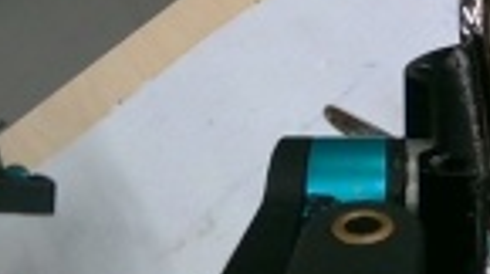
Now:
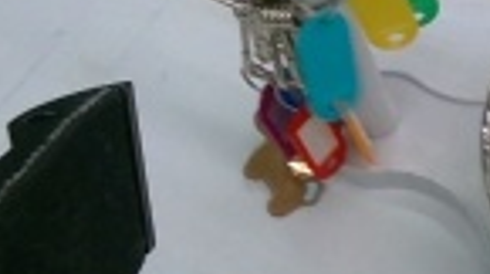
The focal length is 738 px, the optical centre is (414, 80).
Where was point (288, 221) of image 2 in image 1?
out of view
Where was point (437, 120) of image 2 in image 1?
out of view
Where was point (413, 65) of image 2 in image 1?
out of view
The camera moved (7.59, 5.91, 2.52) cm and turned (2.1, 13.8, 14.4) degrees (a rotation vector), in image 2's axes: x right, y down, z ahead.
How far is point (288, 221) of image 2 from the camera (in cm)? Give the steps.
Same point in image 1: out of view, so can't triangulate
Estimated depth ≈ 34.5 cm
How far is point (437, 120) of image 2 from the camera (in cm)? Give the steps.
Same point in image 1: out of view, so can't triangulate
Estimated depth ≈ 34.4 cm
